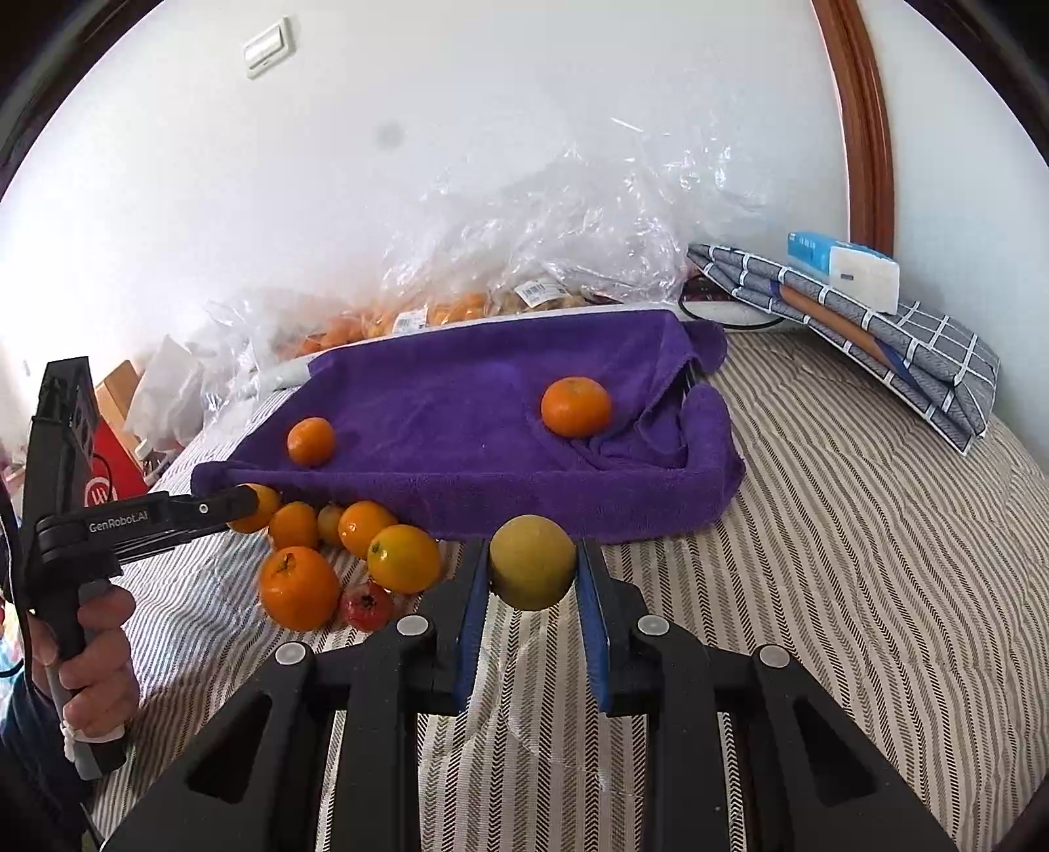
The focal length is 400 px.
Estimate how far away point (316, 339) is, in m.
0.467
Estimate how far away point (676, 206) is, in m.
0.295
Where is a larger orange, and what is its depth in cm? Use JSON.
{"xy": [575, 406], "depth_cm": 22.8}
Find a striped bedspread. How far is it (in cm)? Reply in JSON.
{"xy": [853, 558], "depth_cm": 13.9}
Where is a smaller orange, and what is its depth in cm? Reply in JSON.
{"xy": [310, 441], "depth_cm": 26.8}
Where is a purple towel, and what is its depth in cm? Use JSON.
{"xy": [473, 393], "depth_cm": 31.6}
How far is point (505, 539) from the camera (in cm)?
11.0
